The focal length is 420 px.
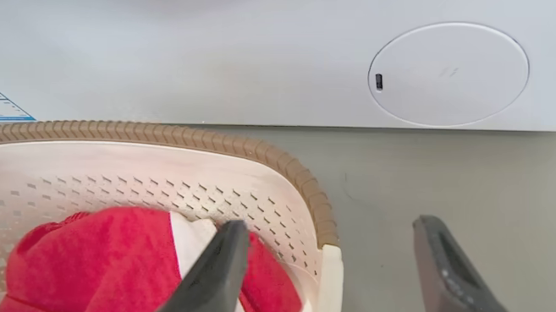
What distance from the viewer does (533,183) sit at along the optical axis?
13.01 inches

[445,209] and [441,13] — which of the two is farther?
[445,209]

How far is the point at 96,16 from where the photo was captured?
0.277 metres

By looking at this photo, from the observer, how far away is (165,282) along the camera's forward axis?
10.16 inches

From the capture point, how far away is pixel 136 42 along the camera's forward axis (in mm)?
298

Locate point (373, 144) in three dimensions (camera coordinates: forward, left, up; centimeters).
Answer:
(38.4, -9.1, 1.1)

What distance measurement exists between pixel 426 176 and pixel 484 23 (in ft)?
0.550

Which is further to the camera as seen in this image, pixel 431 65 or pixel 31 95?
pixel 31 95

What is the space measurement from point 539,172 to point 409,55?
17.9 centimetres

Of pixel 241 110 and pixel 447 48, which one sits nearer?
pixel 447 48

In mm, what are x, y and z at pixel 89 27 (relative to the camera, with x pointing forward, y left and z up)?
(292, 127, 87)

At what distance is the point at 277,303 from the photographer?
27.8 cm

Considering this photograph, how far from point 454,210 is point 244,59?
213 millimetres

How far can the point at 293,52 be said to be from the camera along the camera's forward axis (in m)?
0.277

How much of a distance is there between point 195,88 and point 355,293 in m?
0.209

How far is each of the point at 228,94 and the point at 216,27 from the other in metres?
0.076

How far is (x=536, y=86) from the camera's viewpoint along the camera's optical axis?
10.02 inches

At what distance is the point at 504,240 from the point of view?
0.317 m

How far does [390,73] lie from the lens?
275 millimetres

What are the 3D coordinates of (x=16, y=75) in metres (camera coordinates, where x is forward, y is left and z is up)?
(0.374, 0.223, 0.069)

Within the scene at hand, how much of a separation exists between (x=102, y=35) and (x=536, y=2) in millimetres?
272
